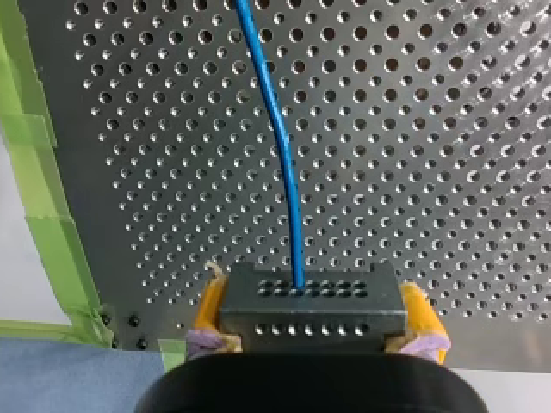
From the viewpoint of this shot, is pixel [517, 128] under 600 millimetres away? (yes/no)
yes
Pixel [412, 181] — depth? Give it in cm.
It's 37.4 centimetres away.
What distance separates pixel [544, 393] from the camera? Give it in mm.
The depth is 465 millimetres.
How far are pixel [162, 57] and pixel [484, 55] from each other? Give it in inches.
Estimated: 8.3 inches.
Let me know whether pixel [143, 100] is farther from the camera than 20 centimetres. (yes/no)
yes
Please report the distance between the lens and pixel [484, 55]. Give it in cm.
It's roughly 32.1 centimetres from the lens.
